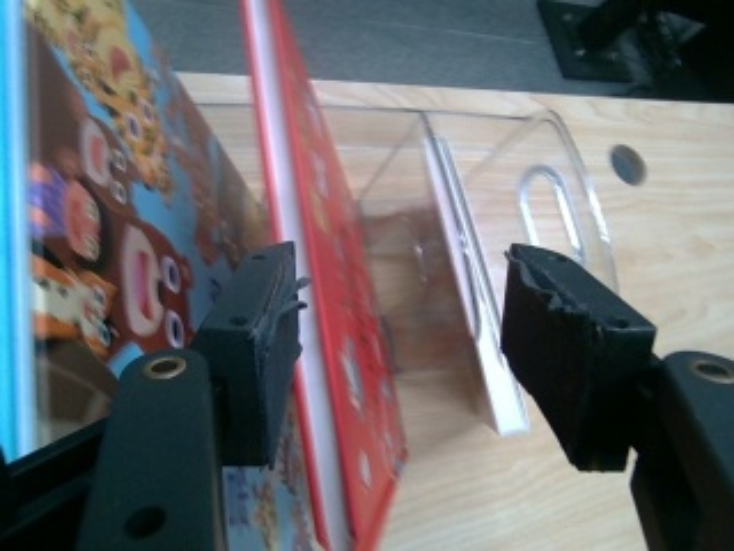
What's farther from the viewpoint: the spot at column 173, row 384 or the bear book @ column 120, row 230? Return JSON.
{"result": "bear book @ column 120, row 230"}
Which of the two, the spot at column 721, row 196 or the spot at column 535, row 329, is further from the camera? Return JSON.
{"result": "spot at column 721, row 196"}
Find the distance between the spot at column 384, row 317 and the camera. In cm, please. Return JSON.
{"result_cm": 38.6}
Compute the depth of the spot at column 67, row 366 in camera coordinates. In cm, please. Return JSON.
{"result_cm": 9.6}
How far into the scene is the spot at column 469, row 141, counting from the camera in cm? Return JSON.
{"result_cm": 34.1}
